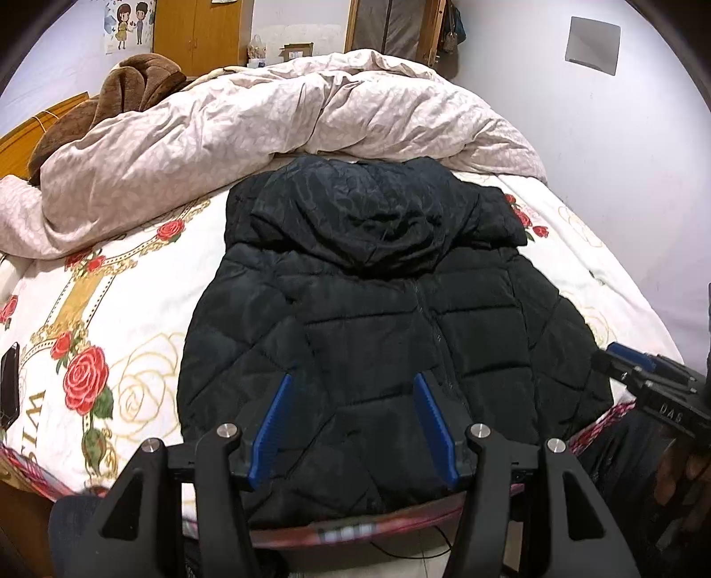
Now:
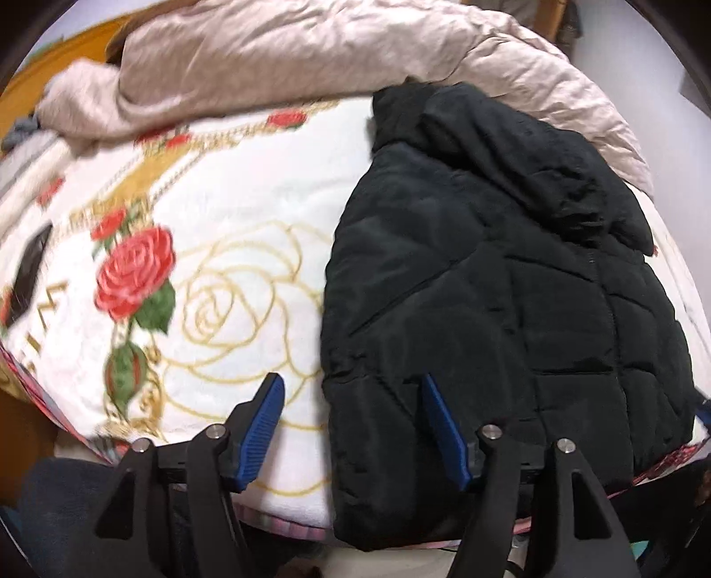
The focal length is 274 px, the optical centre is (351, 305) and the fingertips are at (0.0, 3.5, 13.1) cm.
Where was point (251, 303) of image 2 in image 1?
[153, 393]
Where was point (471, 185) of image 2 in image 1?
[291, 265]
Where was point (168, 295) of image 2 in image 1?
[108, 394]
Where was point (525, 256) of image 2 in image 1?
[327, 316]
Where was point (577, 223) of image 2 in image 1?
[396, 261]
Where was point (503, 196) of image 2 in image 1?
[321, 264]
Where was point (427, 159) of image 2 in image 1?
[258, 253]
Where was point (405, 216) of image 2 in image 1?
[222, 319]
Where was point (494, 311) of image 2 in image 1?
[287, 371]
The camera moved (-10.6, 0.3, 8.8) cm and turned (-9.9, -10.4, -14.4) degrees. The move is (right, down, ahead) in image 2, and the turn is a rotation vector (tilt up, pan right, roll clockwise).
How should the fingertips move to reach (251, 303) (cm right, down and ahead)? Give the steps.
In image 1: (153, 393)
Lens distortion: too large to triangulate
Depth ≈ 17.3 cm
Right of the camera ≈ -6.6 cm
Down from the camera ≈ -0.1 cm
Offset = (right, down, depth) - fingertips = (-6.6, -0.1, 17.3) - (0.0, 3.5, 13.1) = (-6.6, -3.6, 4.2) cm
Between the fingers? no
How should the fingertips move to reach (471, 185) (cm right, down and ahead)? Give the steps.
In image 1: (291, 265)
Lens distortion: too large to triangulate
Depth ≈ 21.7 cm
Right of the camera ≈ 11.0 cm
Down from the camera ≈ -11.1 cm
Offset = (right, down, depth) - fingertips = (11.0, -11.1, 21.7) - (0.0, 3.5, 13.1) = (11.0, -14.6, 8.6) cm
Between the fingers? no
